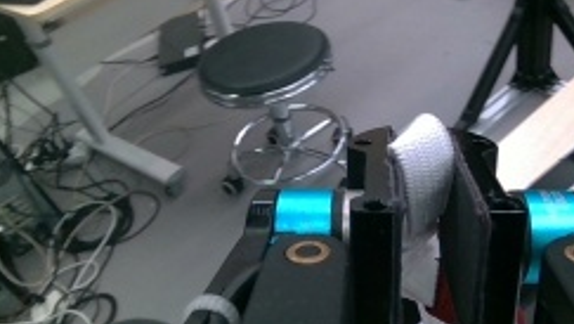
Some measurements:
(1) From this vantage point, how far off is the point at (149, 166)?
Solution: It's 63.4 inches away.
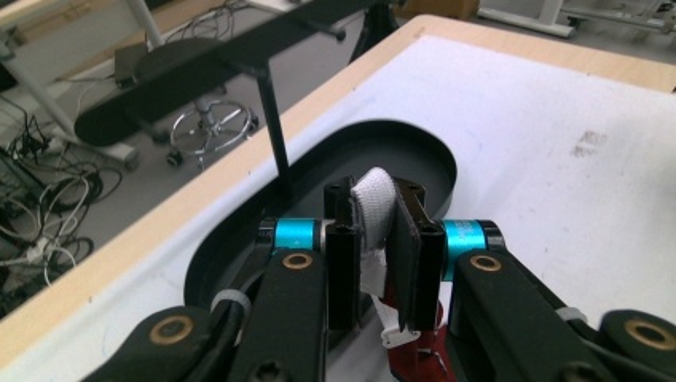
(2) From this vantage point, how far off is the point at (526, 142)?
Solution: It's 15.5 inches away.
